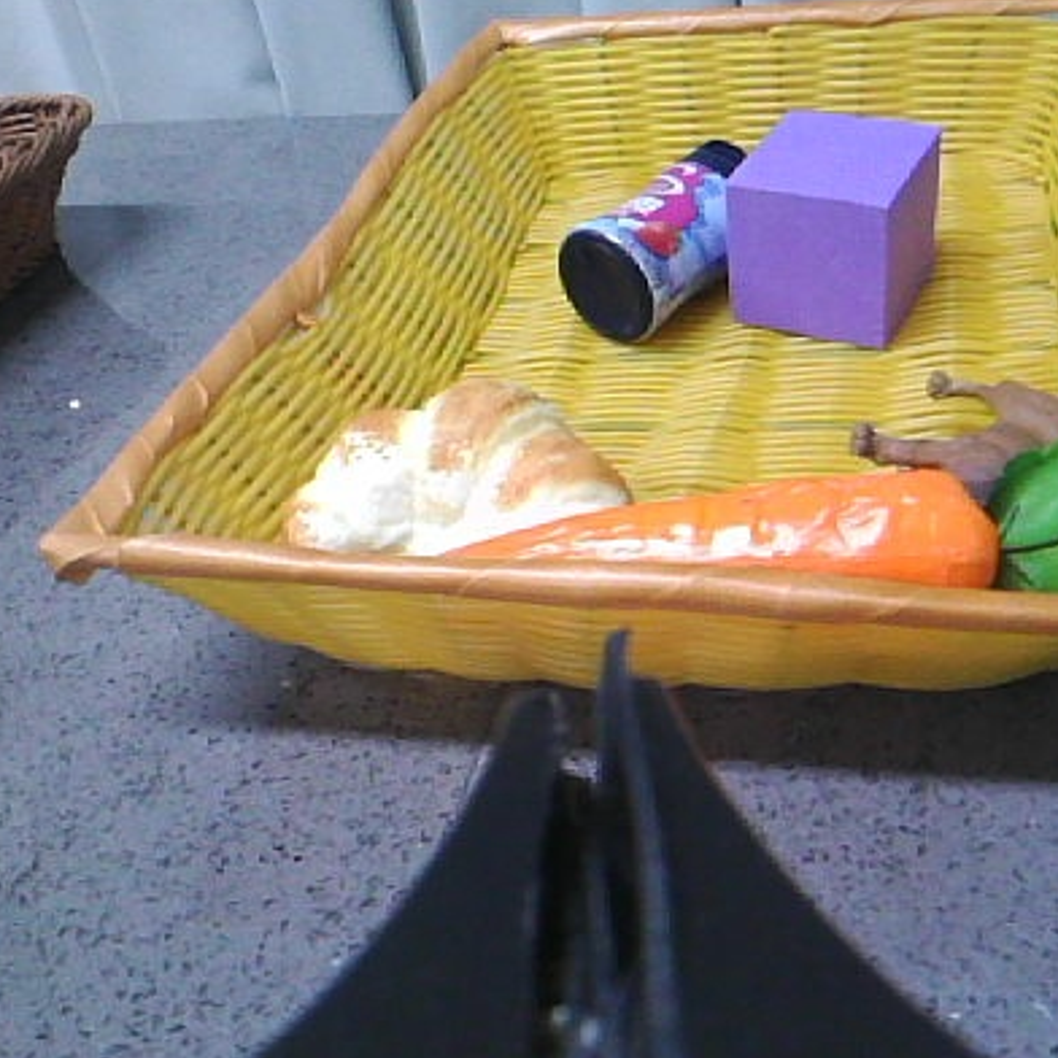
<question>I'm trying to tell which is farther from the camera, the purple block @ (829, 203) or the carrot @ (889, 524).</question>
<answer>the purple block</answer>
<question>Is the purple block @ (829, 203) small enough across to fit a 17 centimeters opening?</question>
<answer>yes</answer>
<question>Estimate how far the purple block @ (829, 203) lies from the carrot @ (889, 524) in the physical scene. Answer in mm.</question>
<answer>178 millimeters</answer>
